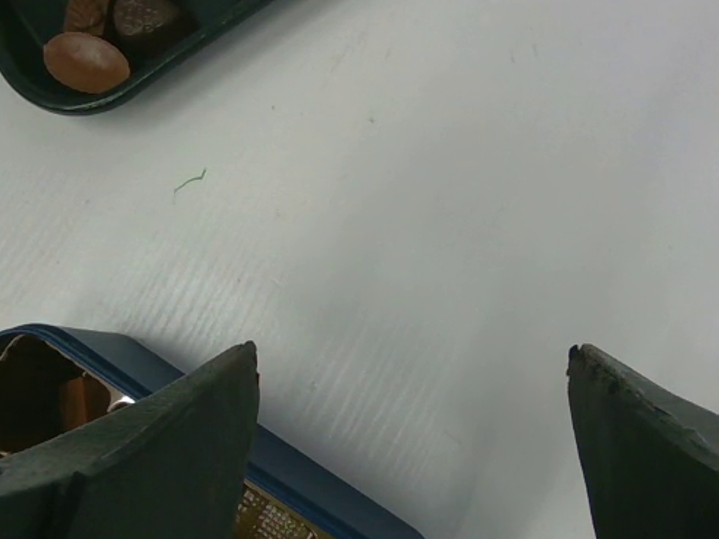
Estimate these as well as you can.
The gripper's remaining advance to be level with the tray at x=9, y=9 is 19.7 centimeters.
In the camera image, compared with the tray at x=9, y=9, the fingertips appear lower.
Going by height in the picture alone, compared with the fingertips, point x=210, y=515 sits lower.
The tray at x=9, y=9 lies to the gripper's left.
